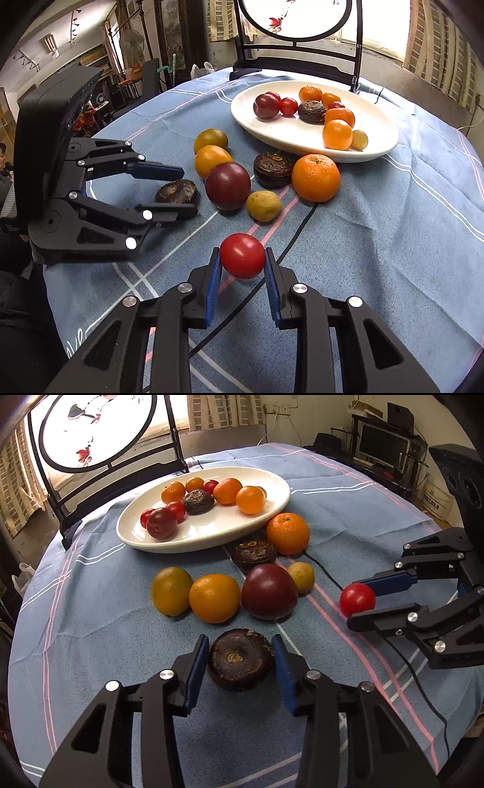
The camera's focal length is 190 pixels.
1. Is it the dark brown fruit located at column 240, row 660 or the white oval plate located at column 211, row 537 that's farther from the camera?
the white oval plate
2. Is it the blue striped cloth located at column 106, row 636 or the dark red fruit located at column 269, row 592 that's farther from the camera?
the blue striped cloth
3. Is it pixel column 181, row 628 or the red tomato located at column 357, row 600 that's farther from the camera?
pixel column 181, row 628
